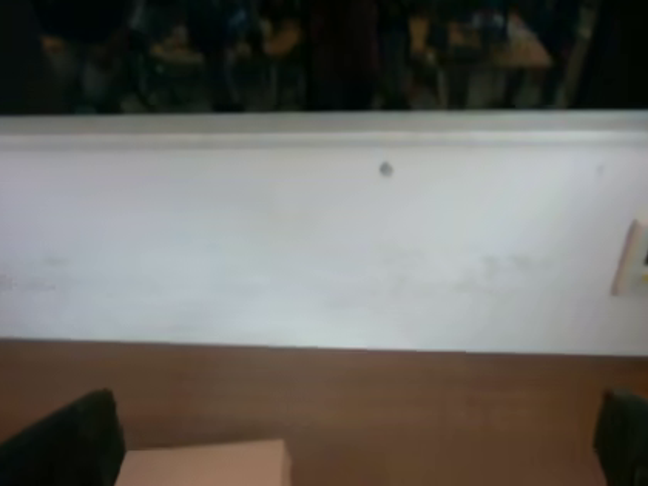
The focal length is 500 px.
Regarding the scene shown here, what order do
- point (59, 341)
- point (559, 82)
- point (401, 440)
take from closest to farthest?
point (559, 82), point (401, 440), point (59, 341)

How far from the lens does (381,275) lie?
2.474 ft

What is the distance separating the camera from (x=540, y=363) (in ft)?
2.580

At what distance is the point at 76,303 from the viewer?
869 mm

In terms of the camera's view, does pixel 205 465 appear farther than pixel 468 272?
No

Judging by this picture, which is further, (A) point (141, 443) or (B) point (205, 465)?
(A) point (141, 443)

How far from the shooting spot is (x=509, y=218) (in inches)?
26.41

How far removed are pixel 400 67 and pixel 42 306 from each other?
70.8 cm

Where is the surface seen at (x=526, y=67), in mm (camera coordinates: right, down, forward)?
(259, -224, 613)

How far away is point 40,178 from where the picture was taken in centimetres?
73.8

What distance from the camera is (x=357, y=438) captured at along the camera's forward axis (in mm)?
702

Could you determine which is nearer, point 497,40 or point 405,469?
point 497,40

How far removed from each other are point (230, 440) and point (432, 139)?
1.631ft

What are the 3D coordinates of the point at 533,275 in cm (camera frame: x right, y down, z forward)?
(31.0, 4.8, 71.9)

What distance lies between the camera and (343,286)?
2.543 ft

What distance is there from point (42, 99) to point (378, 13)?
19.22 inches

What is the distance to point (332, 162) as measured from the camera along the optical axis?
25.98 inches

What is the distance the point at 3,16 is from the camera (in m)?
0.676

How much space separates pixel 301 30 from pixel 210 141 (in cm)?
18.5

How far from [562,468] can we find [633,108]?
0.482m

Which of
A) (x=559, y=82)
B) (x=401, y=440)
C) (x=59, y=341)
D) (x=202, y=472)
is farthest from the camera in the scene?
(x=59, y=341)

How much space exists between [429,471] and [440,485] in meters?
0.023

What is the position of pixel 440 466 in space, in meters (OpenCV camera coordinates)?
(0.155, 0.296, 0.656)
